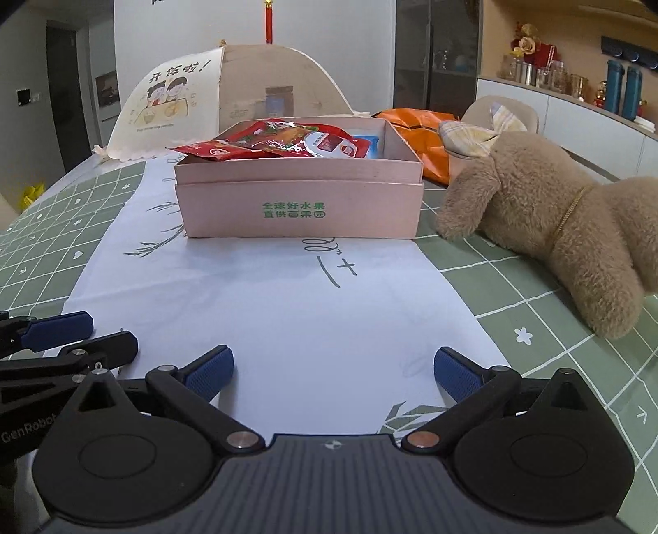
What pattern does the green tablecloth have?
A grid of white lines
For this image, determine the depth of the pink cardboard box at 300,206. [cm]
23.0 cm.
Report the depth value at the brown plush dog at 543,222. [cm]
18.3 cm.
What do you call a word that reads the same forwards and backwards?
A word that reads the same in both directions is called a palindrome.
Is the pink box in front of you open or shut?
The pink box is open, with packets showing at the top.
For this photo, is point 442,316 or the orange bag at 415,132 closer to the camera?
Point 442,316.
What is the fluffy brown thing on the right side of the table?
A plush toy
